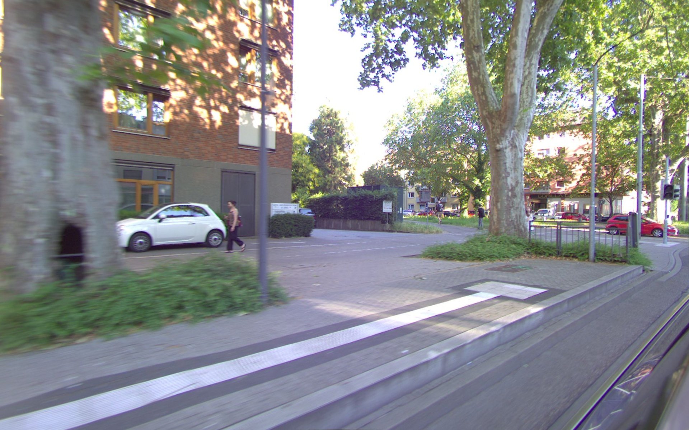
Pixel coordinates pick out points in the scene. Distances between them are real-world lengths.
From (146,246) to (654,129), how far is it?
3350cm

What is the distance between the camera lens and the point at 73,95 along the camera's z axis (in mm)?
3650

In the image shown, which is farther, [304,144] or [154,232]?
[304,144]

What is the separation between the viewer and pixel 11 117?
3.42m

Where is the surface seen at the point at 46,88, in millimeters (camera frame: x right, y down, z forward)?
(-2910, -1172, 3532)

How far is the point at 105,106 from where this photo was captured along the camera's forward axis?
162 inches

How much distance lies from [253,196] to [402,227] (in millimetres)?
10093

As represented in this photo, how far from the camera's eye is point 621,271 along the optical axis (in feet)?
22.7

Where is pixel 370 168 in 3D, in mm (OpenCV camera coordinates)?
(4646, -6172, 54438)

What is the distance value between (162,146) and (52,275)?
479 inches

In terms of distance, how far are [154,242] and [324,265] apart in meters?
5.78

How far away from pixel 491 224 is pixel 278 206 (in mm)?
9773

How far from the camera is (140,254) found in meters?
10.1

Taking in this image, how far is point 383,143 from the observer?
5573 cm

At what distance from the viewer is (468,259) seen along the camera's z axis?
8.97 m

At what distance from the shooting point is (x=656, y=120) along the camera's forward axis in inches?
1016

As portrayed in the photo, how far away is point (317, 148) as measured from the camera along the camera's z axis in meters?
44.2

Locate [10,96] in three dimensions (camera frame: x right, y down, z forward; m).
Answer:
(-3.16, -1.06, 3.43)

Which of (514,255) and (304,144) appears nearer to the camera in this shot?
(514,255)

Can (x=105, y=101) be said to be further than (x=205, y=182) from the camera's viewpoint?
No

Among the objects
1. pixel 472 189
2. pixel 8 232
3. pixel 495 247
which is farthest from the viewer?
pixel 472 189

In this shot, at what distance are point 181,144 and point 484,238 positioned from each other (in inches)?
488

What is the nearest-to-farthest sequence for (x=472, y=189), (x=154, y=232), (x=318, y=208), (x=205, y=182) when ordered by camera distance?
(x=154, y=232)
(x=205, y=182)
(x=318, y=208)
(x=472, y=189)
